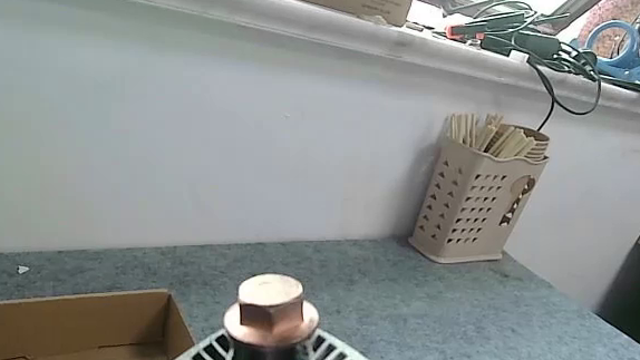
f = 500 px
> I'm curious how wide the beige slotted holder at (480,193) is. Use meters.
~0.136 metres
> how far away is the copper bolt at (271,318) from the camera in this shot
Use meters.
~0.106 metres
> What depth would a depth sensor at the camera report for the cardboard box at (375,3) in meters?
~0.505 metres
